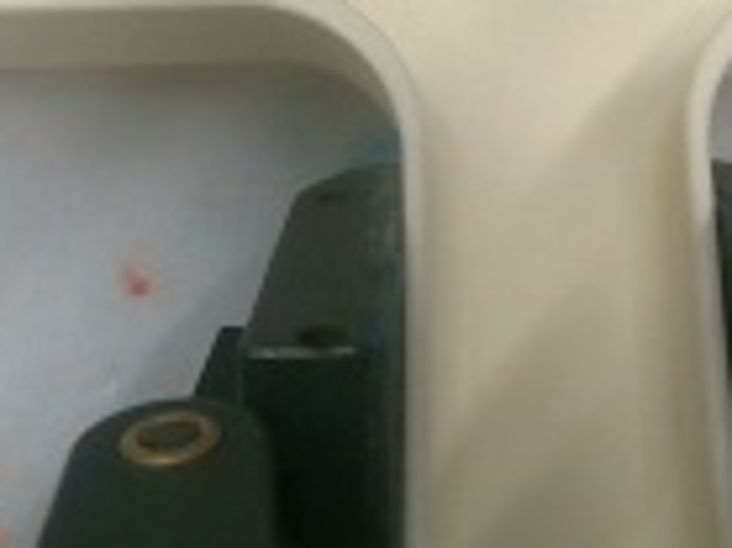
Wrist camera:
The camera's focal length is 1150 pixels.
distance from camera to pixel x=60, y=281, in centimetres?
12.0
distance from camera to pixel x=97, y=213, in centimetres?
12.1
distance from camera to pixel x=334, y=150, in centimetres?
11.2
